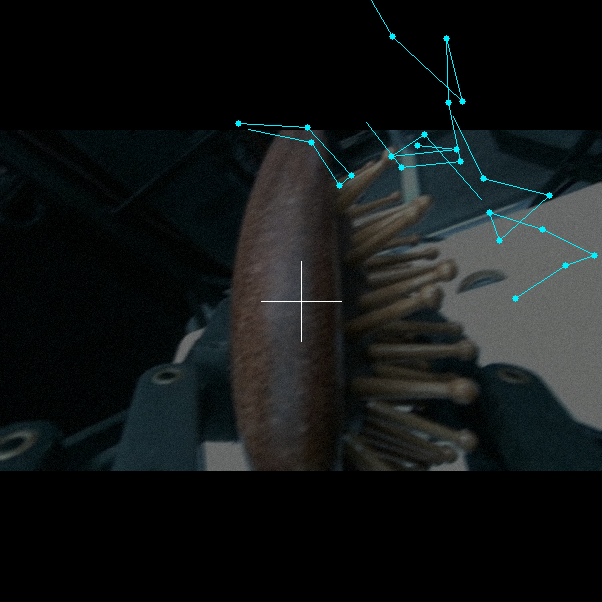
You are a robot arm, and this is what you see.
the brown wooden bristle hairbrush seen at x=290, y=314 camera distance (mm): 55
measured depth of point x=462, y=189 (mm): 1271
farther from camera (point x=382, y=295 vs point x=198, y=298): point x=198, y=298
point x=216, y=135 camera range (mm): 997
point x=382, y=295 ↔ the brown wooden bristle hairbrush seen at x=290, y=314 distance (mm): 28
